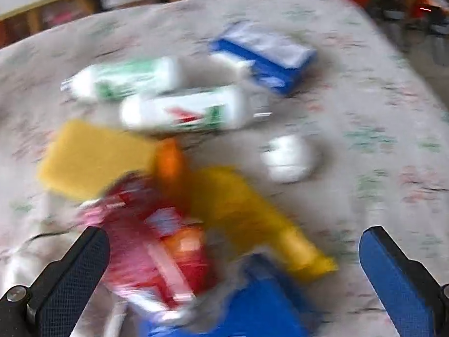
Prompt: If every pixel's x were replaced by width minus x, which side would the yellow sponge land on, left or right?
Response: right

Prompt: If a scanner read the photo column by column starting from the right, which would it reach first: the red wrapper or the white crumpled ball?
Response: the white crumpled ball

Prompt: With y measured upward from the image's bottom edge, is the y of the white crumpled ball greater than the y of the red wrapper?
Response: yes

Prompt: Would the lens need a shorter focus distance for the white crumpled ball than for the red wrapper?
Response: no

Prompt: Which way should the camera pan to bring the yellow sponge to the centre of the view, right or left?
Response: left

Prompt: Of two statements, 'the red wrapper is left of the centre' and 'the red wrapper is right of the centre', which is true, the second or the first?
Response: the first

